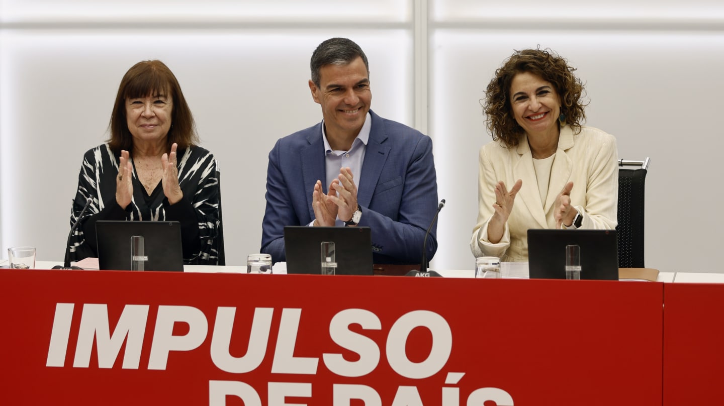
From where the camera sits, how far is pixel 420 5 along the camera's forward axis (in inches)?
322

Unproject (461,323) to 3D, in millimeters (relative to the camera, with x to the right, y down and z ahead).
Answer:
(242, 292, 3398)

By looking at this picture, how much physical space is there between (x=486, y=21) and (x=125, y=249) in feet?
14.5

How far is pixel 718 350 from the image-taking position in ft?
10.5

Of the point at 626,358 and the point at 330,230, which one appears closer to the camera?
the point at 626,358

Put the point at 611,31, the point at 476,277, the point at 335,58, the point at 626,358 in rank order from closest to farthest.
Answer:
the point at 626,358 < the point at 476,277 < the point at 335,58 < the point at 611,31

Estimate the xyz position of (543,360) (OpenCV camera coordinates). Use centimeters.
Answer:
(43, 38, 334)

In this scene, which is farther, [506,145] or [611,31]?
[611,31]

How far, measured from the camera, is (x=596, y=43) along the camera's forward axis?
810 cm

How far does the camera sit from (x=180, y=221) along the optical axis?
551 centimetres

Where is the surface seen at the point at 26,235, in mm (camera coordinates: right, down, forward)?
(-2139, 210, 8945)

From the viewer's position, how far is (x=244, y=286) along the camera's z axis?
3537 mm

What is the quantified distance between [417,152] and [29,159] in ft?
12.9

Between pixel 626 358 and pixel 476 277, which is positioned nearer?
pixel 626 358

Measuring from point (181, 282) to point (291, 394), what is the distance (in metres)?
0.41

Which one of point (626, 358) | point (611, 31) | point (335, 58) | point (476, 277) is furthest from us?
point (611, 31)

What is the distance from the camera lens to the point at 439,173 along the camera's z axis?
8523mm

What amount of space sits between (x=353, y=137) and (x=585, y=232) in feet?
7.09

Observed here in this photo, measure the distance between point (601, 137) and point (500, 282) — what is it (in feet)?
7.76

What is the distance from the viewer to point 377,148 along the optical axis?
561 centimetres

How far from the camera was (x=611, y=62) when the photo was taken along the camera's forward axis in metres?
8.10

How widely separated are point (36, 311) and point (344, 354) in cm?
83

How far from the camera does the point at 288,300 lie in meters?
3.52
